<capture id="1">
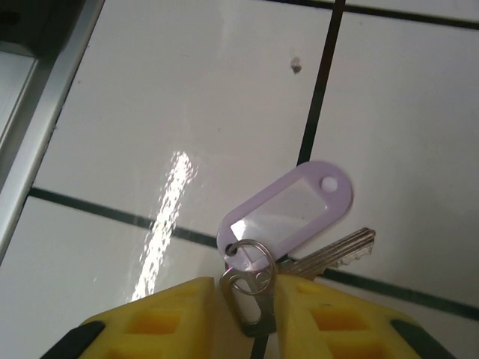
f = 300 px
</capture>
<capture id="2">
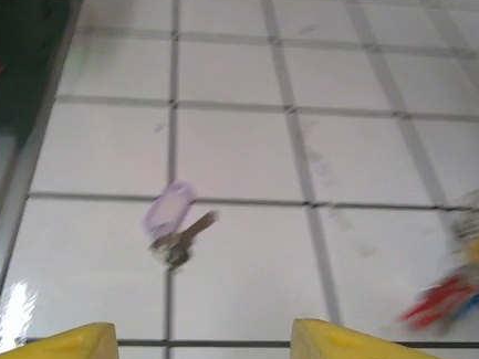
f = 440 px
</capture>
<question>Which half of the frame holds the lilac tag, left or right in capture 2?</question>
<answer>Left.</answer>
